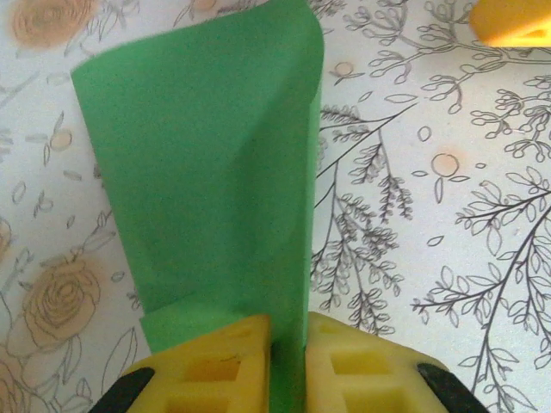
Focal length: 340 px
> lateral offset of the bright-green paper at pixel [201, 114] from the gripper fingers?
left by 1.2 in
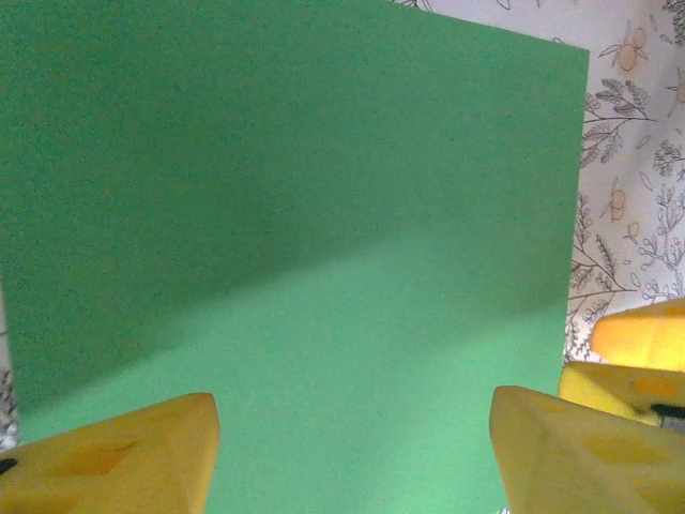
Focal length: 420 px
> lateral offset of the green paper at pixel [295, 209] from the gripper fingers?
left by 0.7 in
